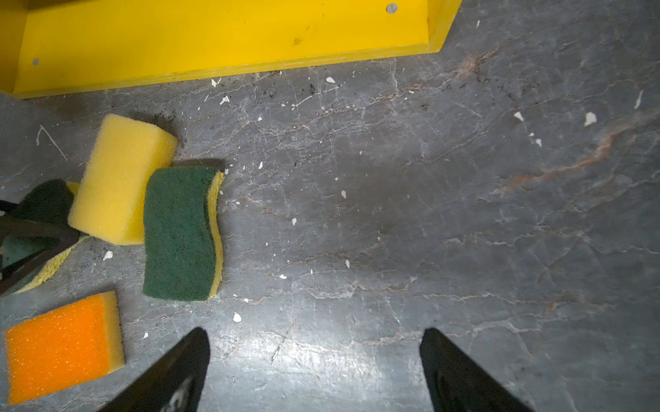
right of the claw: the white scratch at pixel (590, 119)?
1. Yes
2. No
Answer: 1
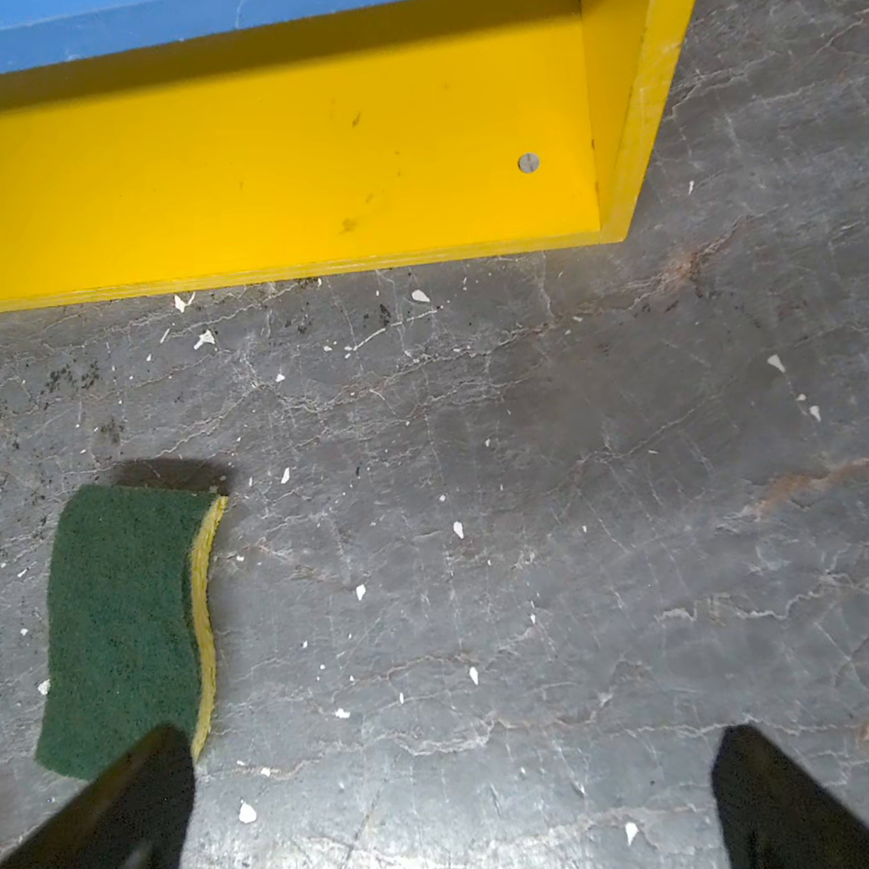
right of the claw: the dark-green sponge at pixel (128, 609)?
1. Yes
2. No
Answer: 2
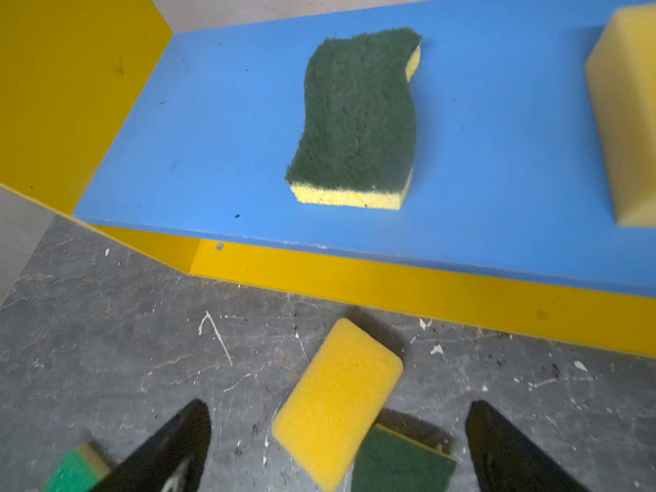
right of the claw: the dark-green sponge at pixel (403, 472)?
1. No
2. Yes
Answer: 2
